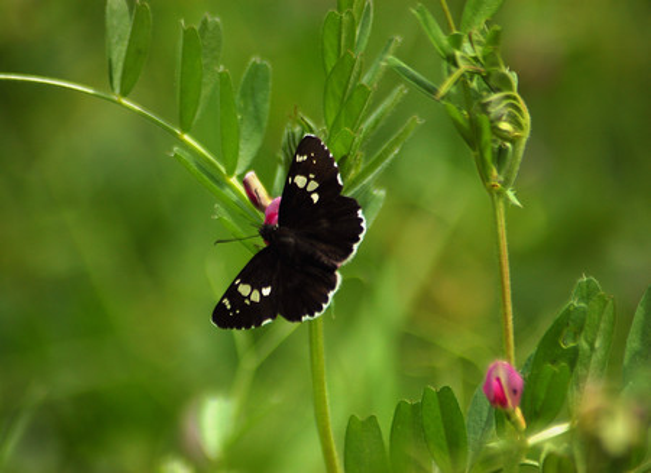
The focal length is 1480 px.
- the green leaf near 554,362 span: 0.022m
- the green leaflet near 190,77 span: 0.017m
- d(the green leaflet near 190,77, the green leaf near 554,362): 0.077m
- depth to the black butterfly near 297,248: 0.232m
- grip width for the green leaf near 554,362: 0.006m
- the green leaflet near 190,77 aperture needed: 0.004m
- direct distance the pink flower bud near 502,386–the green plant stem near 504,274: 0.016m
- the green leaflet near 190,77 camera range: 0.243m
